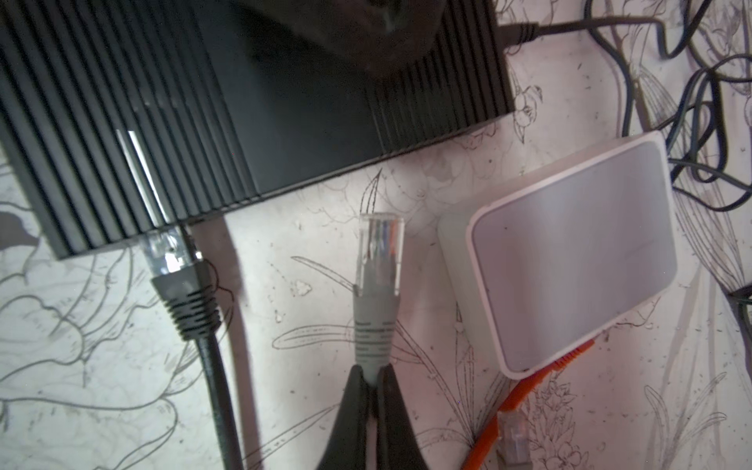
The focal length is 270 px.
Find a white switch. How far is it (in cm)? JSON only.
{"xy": [570, 252], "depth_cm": 10.8}
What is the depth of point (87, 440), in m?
0.094
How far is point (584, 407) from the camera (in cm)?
14.7
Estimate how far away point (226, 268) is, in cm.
10.0
